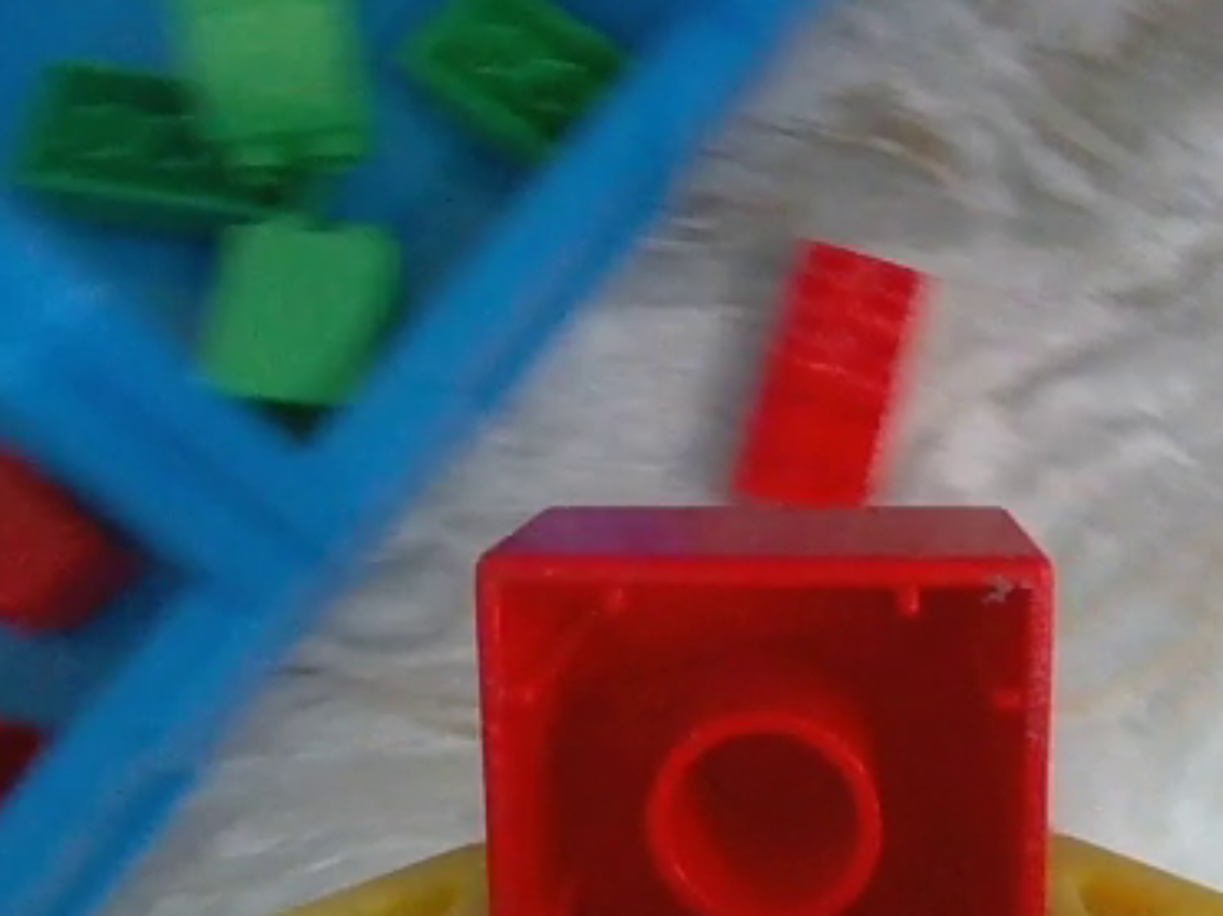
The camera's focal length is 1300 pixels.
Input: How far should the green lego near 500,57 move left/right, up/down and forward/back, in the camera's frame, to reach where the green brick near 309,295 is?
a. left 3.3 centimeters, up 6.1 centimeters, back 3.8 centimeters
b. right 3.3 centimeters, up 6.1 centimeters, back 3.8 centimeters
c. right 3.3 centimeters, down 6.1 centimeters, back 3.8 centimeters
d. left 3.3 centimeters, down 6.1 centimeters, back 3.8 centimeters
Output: d
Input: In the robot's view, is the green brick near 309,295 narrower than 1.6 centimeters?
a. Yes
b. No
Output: b
